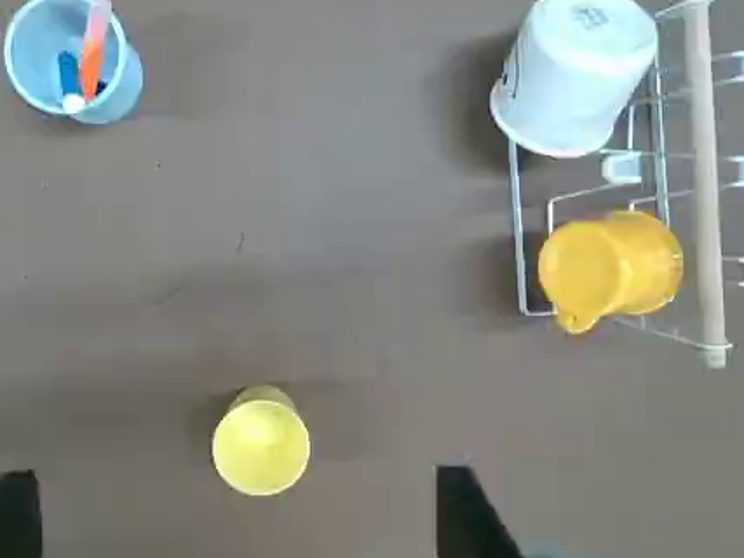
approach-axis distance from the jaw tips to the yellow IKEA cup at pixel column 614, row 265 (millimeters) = 283
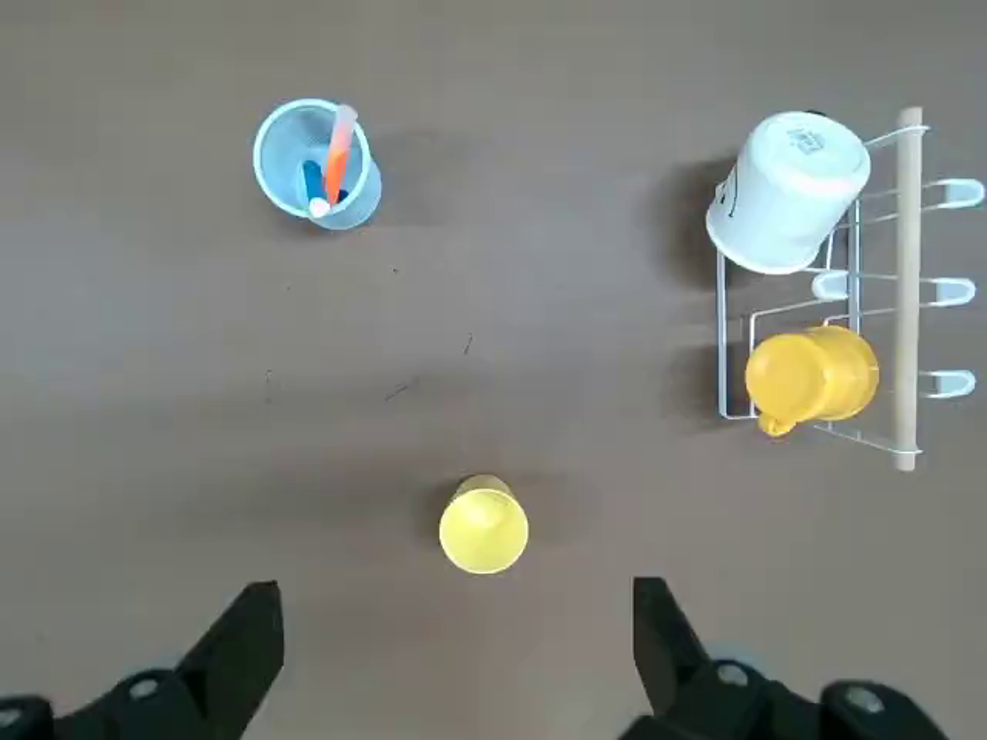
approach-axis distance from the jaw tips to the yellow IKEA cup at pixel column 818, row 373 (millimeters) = 268
